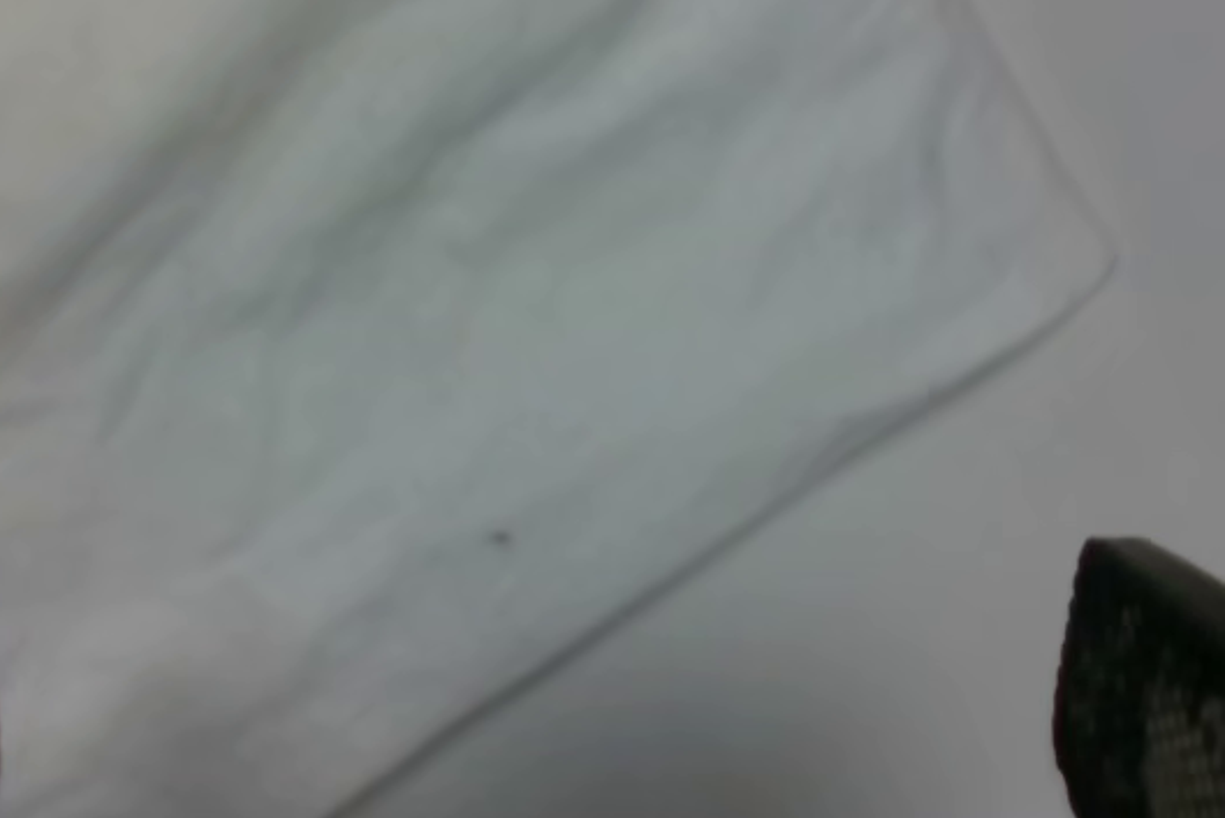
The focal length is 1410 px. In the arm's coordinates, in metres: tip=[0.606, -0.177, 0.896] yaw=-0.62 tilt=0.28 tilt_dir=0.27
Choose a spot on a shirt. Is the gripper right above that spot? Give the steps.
Shirt: pixel (394, 249)
Where the gripper would land: (336, 311)
Offset right in the image ≈ 0.012 m
Offset up in the image ≈ 0.011 m
Image right, in the arm's axes = (cos(yaw), sin(yaw)) = (cos(-0.62), sin(-0.62)) = (0.814, -0.581)
Image up, in the arm's axes = (-sin(yaw), cos(yaw)) = (0.581, 0.814)
Move = offset right × image right + offset up × image up = 0.012 × (0.814, -0.581) + 0.011 × (0.581, 0.814) = (0.016, 0.002) m
Target = tip + move = (0.606, -0.177) + (0.016, 0.002) = (0.622, -0.175) m
Length of the move = √(0.016² + 0.002²) = 0.016 m
Lined up (within 0.02 m)? 0.016 < 0.02, so yes
